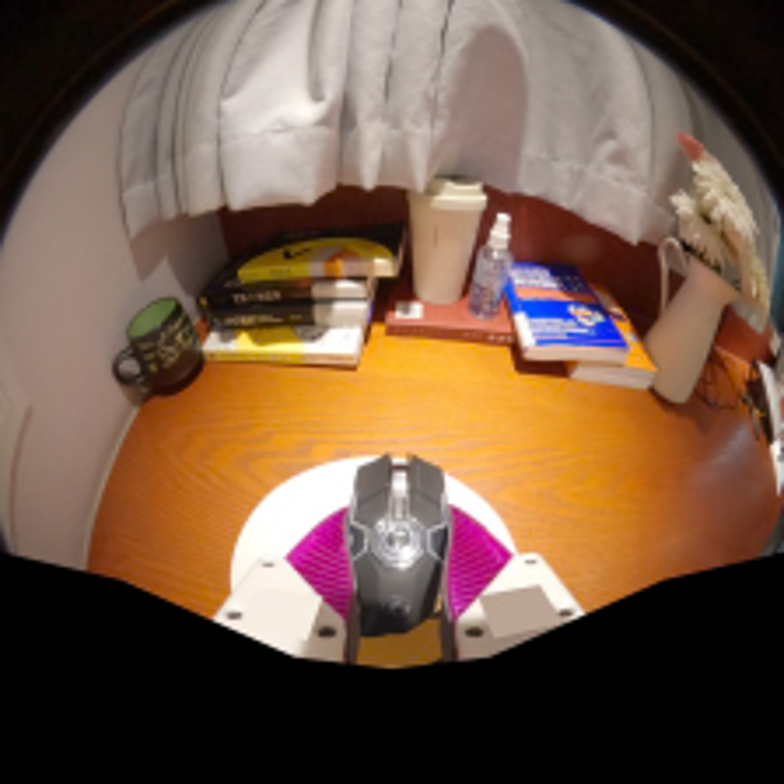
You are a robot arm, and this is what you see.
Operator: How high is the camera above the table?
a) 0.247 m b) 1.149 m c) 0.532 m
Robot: a)
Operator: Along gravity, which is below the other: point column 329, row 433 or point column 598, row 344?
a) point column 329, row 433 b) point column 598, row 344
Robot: a)
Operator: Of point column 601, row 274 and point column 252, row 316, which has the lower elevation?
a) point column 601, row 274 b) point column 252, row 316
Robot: b)
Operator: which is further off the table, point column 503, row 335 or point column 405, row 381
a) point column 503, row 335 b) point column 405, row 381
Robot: a)
